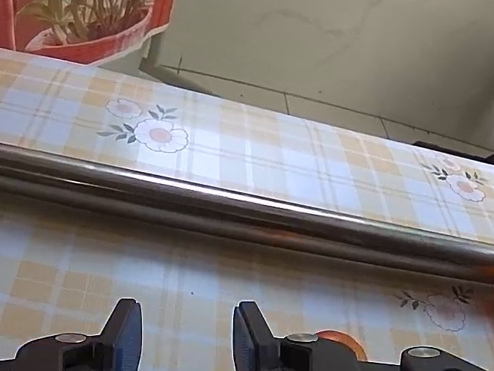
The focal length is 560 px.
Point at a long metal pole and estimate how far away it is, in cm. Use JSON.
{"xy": [46, 176], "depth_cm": 30.7}
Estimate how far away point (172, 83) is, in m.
1.34
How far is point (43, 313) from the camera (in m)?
0.26
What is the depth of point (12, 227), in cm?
30.0
